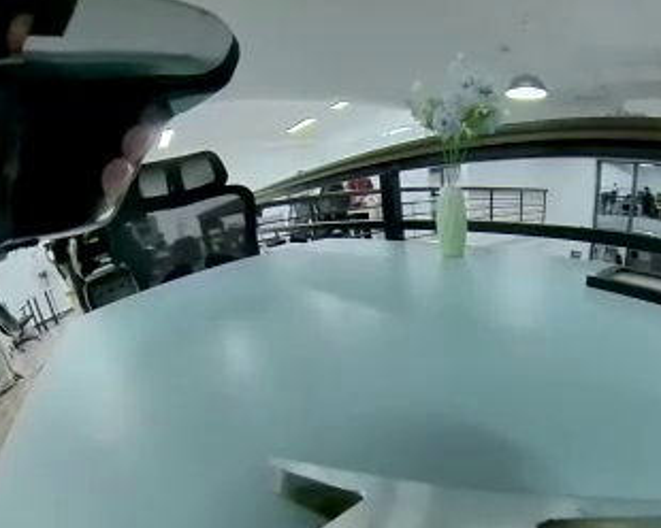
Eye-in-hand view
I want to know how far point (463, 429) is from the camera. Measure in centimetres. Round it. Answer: 13 centimetres
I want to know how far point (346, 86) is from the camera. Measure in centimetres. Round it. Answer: 364 centimetres
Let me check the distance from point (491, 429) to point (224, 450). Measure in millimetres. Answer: 143 millimetres
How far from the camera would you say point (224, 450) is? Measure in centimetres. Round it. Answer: 16 centimetres
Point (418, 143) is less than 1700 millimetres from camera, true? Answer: yep
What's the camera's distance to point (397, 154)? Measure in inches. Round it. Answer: 38 inches
